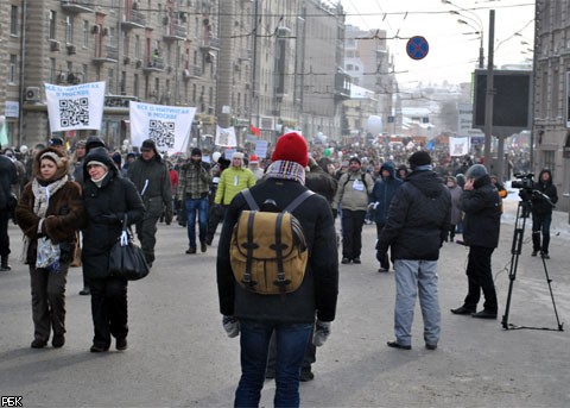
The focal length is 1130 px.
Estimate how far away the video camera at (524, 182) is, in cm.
1097.7
